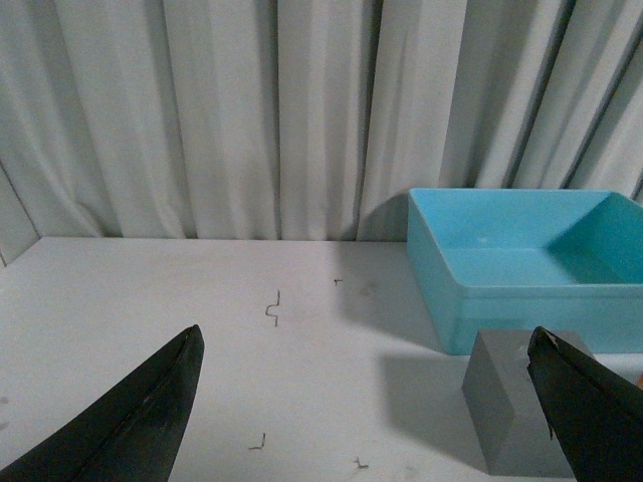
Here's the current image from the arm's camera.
Less than 1000 mm between the lens and pixel [41, 249]? Write 1 for yes and 0 for no.
Answer: 1
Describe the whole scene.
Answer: A light blue, open-topped container sits on a pale surface at the right, with a grey block-shaped object in front of it. A light grey curtain hangs behind them, and two dark gripper fingers reach in from the lower edges. A small bit of something orange shows at the right edge.
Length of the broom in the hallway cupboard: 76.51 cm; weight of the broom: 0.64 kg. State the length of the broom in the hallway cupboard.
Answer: 76.51 cm
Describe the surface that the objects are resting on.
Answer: They rest on a pale, flat surface with a few small dark squiggly marks.
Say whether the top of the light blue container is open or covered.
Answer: The top of the container is open.
Next, the distance between the box at pixel [522, 261] and pixel [529, 121]. (in mm) A rough figure will do.
Answer: 205
From the camera, how far is the box at pixel [522, 261]? (in mm) A rough figure will do.
Answer: 605
